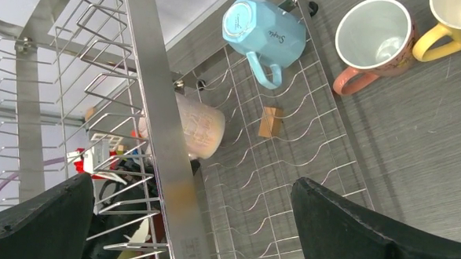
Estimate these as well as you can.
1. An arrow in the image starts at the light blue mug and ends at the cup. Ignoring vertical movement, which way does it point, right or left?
right
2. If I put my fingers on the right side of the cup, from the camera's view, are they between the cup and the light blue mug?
no
